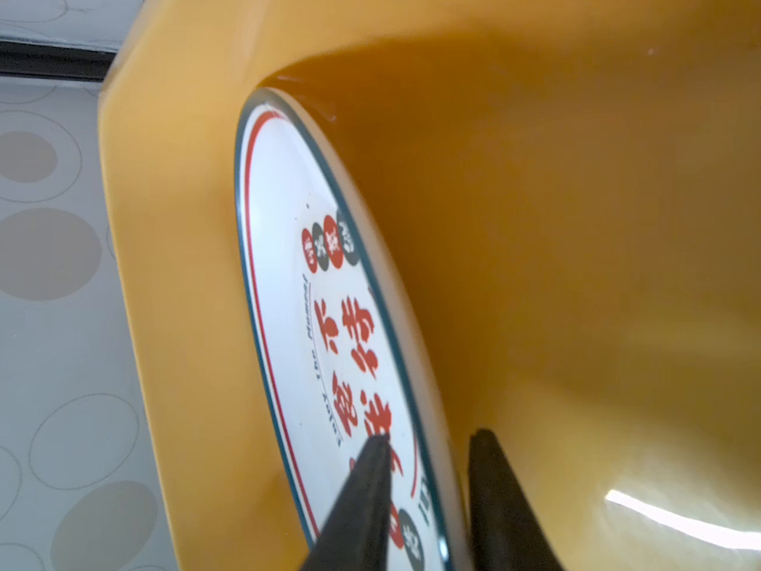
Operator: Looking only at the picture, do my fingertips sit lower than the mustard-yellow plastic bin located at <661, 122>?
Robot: Yes.
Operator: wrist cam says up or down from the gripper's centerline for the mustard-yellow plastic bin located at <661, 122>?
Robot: Shift up, then it points at the mustard-yellow plastic bin located at <661, 122>.
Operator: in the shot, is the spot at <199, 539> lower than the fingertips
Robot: Yes.
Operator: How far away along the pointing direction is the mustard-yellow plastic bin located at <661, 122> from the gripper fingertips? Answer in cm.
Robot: That'd be 1.7 cm.
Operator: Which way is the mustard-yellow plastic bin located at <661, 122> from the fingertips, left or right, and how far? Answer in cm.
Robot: 4.7 cm to the right, more or less.
